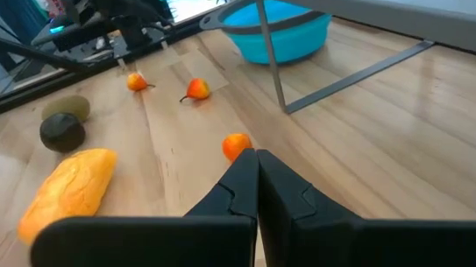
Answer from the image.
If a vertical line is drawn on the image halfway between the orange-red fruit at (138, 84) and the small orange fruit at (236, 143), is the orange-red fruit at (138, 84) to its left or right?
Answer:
left
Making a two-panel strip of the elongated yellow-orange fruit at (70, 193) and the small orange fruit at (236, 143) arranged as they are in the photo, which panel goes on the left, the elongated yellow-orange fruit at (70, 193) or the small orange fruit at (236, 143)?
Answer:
the elongated yellow-orange fruit
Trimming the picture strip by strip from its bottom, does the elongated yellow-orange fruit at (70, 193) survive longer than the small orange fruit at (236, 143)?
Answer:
no
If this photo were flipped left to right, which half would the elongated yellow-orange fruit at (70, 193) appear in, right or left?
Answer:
right
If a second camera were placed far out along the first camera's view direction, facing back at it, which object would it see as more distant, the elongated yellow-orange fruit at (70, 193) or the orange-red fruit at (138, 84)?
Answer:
the elongated yellow-orange fruit
